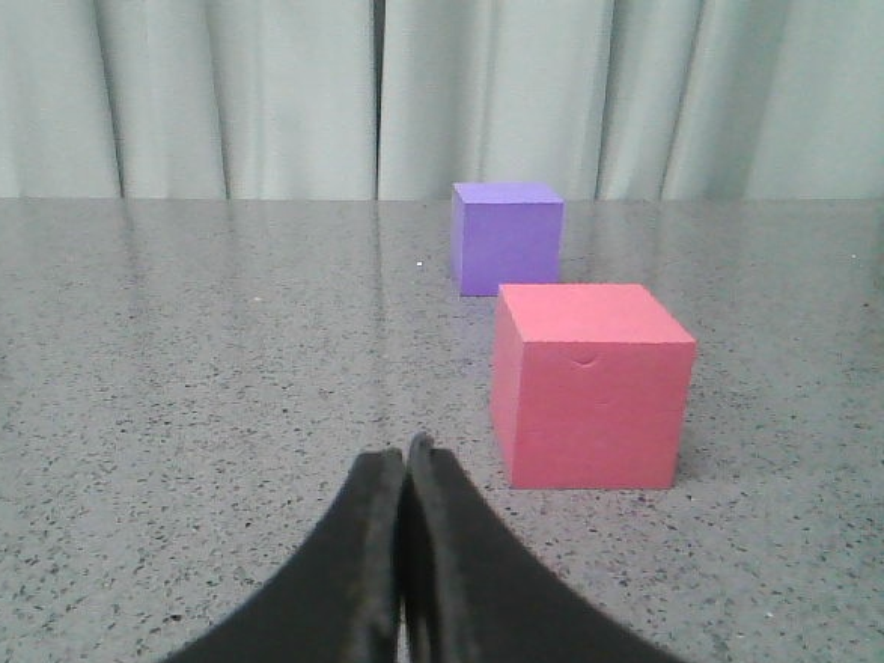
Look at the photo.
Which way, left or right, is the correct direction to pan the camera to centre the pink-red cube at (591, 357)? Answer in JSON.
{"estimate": "right"}
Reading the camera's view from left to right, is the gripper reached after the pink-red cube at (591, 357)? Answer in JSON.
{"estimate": "no"}
